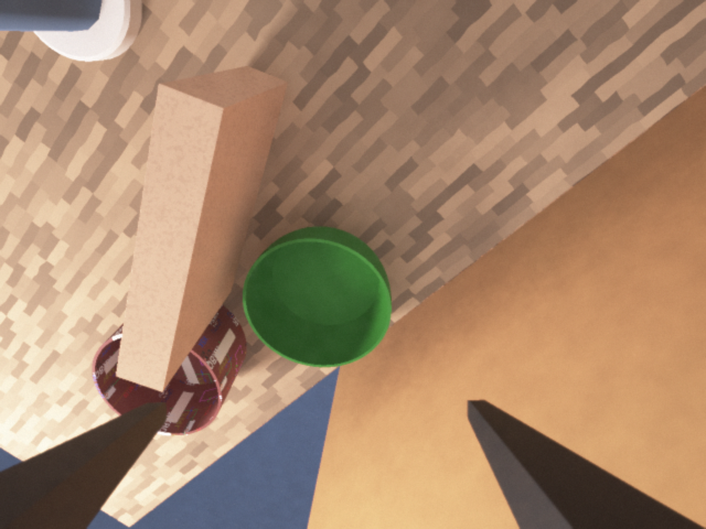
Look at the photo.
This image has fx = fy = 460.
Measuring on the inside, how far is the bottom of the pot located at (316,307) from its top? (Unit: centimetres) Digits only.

5.1

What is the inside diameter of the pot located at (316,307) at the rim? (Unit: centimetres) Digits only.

12.5

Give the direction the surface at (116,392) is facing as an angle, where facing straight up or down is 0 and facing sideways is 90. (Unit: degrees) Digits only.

90

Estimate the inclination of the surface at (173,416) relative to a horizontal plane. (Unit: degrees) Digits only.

90

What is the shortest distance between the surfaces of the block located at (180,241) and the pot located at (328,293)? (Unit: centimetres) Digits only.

1.9

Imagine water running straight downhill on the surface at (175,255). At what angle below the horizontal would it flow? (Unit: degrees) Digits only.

0

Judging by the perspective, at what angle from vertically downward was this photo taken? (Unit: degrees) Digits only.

27

